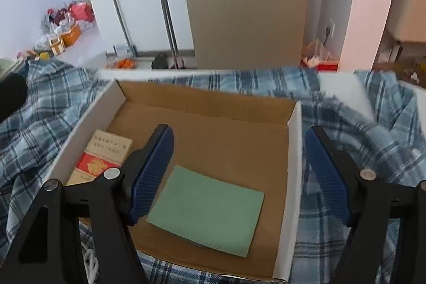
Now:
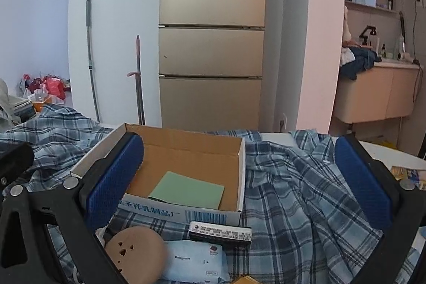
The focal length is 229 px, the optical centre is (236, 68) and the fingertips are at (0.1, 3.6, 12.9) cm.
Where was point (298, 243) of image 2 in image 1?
out of view
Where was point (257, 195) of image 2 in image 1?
[313, 210]
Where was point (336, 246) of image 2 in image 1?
out of view
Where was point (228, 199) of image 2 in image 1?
[269, 216]
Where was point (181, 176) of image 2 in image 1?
[198, 175]
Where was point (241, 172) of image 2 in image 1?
[293, 174]
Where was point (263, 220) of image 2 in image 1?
[316, 260]
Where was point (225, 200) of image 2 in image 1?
[264, 220]
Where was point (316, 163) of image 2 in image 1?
[405, 159]
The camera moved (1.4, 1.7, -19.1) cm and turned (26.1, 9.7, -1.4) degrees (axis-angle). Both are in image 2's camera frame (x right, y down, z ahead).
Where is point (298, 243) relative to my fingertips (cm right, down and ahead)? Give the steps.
In image 1: out of view, so can't triangulate
Depth ~ 19.7 cm
Right of the camera ~ 7.0 cm
Down from the camera ~ 19.9 cm
From the fingertips = (right, down, depth) - fingertips = (7.0, 19.9, 19.7) - (0.1, 3.6, 12.9) = (6.9, 16.3, 6.8) cm
Would the fingertips close on that exact spot? no
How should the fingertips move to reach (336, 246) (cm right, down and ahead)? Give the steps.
In image 1: out of view, so can't triangulate
Depth ~ 17.7 cm
Right of the camera ~ 11.0 cm
Down from the camera ~ 19.6 cm
From the fingertips = (right, down, depth) - fingertips = (11.0, 19.6, 17.7) - (0.1, 3.6, 12.9) = (10.9, 16.0, 4.8) cm
Would the fingertips close on that exact spot? no
